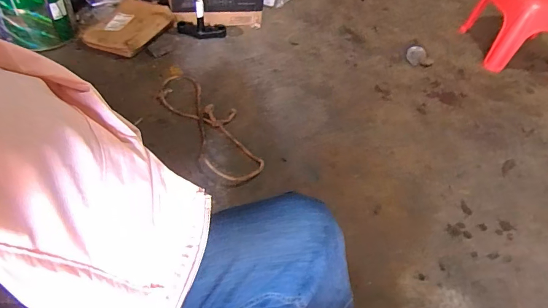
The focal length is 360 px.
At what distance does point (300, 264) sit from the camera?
451mm

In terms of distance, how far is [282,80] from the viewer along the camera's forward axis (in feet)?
4.738

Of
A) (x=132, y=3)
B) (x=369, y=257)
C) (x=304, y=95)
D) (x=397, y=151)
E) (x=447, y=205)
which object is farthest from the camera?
(x=132, y=3)

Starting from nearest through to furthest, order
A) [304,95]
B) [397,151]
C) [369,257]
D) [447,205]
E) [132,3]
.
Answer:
[369,257] < [447,205] < [397,151] < [304,95] < [132,3]

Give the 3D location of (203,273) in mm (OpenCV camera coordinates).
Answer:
(-85, 146, 443)

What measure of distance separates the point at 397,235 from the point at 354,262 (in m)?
0.161

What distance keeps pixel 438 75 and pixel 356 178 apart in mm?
752

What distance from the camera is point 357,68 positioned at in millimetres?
1562

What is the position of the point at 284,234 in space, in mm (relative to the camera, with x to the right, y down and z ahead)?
(13, 98, 444)

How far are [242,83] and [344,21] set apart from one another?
2.505 ft

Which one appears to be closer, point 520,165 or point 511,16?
point 520,165

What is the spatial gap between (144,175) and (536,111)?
165.7cm

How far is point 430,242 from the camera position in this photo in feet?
3.307

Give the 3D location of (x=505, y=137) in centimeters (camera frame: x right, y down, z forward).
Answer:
(85.1, -6.0, 134.2)

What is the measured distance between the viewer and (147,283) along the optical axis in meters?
0.241

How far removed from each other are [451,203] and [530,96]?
30.00 inches

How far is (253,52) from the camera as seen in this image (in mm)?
1562

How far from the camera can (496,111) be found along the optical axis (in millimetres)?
1445

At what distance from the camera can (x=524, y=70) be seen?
5.457 feet

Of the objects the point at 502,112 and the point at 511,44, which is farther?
the point at 511,44

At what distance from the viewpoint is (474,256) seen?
38.88 inches

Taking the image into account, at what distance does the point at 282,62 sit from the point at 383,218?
0.811 m
